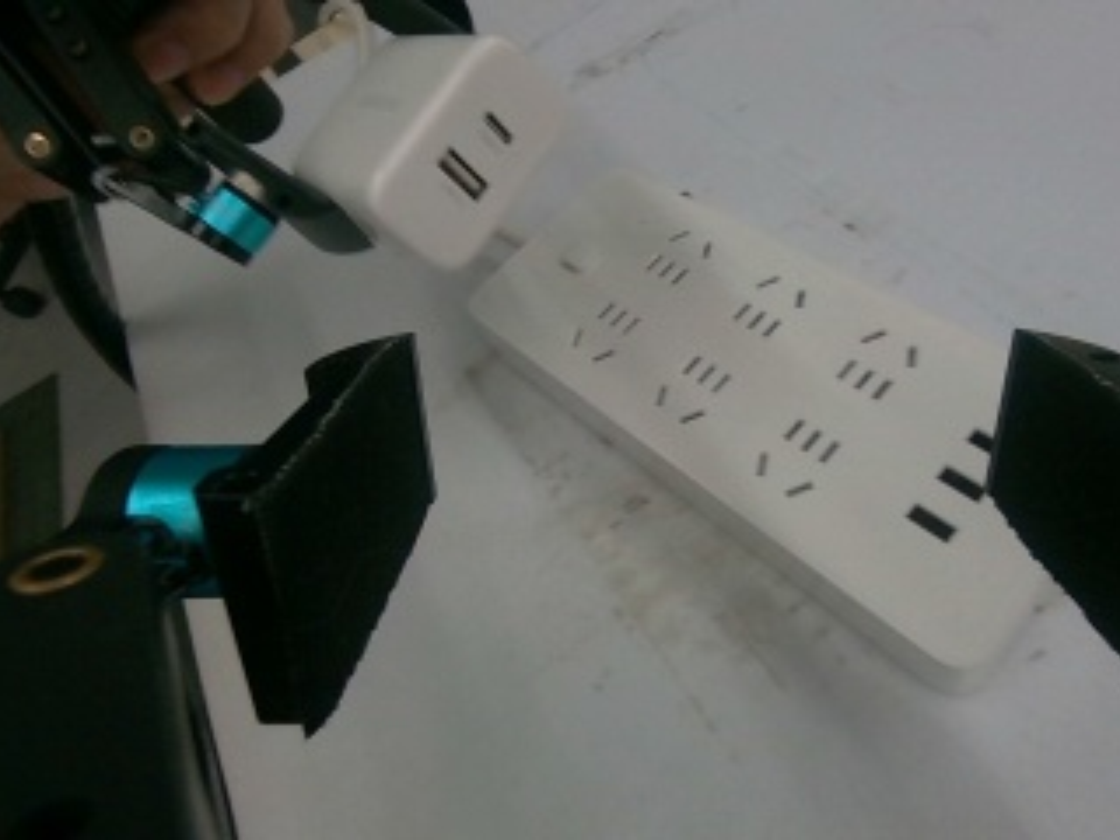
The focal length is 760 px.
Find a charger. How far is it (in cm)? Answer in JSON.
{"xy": [432, 138], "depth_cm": 16.1}
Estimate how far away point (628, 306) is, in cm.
26.8
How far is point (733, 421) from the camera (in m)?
0.232
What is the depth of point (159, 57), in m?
0.215
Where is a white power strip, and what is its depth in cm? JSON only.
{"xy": [796, 393], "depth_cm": 23.1}
